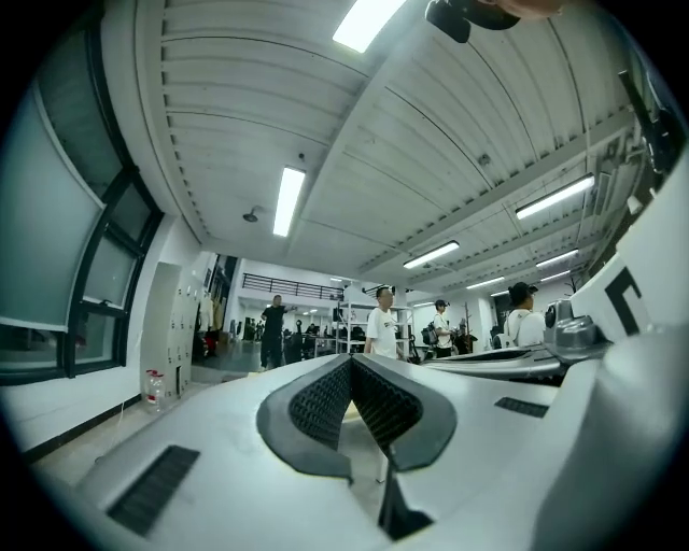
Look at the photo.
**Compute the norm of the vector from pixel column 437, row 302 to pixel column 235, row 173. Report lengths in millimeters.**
about 3726 millimeters

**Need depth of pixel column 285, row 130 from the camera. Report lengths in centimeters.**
about 111.5 centimeters

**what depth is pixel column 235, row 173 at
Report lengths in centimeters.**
about 148.6 centimeters

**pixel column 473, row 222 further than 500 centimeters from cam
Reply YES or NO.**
NO

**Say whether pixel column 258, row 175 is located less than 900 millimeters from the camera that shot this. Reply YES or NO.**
NO

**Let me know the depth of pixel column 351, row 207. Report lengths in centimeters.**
about 212.7 centimeters

